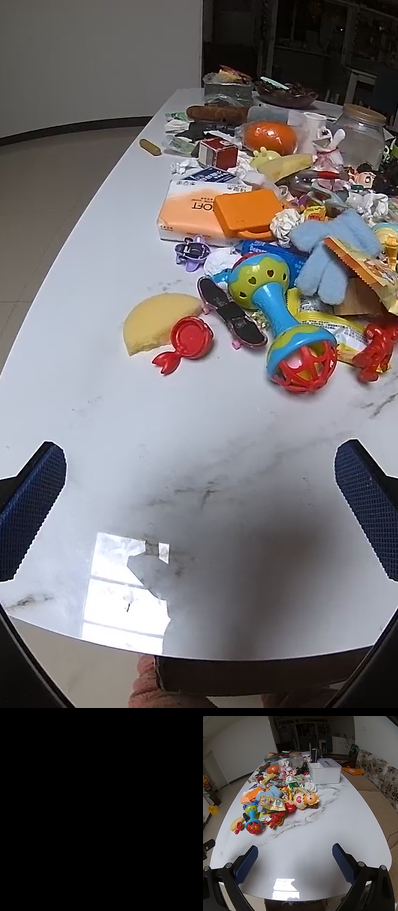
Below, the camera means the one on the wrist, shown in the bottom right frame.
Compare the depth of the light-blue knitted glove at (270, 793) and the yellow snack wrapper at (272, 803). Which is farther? the light-blue knitted glove
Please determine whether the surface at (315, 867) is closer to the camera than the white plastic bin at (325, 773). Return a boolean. true
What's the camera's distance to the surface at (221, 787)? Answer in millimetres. 2877 mm
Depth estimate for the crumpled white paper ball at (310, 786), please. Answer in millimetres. 422 mm
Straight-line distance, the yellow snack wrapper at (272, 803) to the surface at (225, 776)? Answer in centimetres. 404.5 cm
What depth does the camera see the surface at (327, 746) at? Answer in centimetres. 329.8 cm
